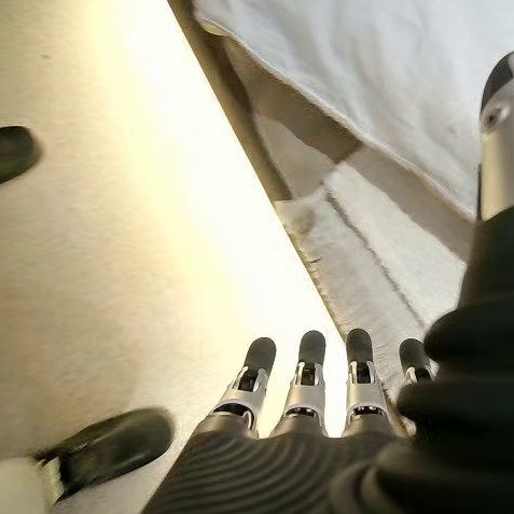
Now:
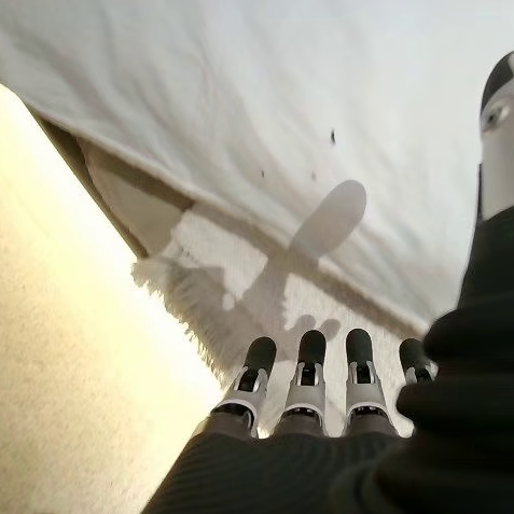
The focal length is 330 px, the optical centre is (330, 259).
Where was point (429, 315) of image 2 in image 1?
out of view
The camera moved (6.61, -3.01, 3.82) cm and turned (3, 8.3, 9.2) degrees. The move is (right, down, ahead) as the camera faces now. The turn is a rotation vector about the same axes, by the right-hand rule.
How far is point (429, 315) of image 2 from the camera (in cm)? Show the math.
Match in image 1: out of view, so can't triangulate
Estimated depth ~ 18.4 cm
